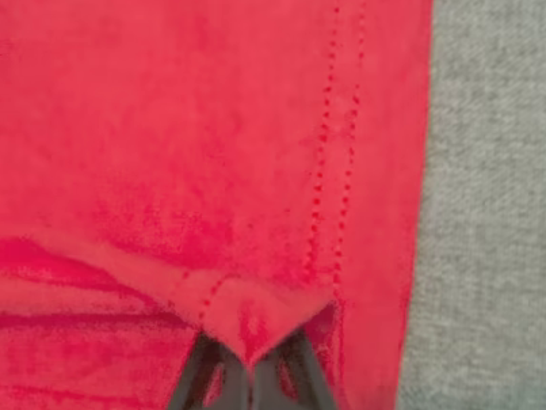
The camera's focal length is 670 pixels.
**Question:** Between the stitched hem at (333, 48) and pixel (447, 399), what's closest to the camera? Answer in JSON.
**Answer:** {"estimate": "pixel (447, 399)"}

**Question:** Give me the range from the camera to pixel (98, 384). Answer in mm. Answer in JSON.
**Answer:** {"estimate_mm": 115}

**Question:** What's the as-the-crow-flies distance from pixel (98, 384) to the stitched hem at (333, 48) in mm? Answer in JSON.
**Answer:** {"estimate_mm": 75}

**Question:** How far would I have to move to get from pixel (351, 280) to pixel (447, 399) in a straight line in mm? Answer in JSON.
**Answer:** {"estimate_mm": 24}

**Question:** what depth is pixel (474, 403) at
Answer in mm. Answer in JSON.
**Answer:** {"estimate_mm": 105}

